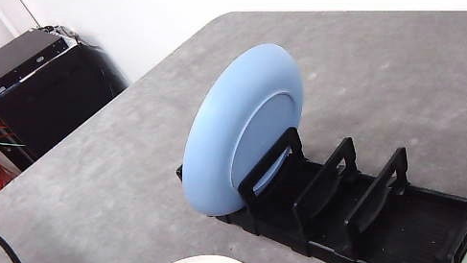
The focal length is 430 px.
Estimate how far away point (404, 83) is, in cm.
61.4
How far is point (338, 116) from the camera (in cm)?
61.7
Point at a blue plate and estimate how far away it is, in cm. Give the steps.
Pixel: (243, 128)
Opposite edges: (190, 202), (290, 54)
Size in the image = sqrt((290 - 190)^2 + (202 - 54)^2) = 179 px
Physical size ≈ 18.6 cm
Depth = focal length * physical size / size in the image = 430 * 18.6 / 179 = 44.7 cm
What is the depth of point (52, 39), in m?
1.710
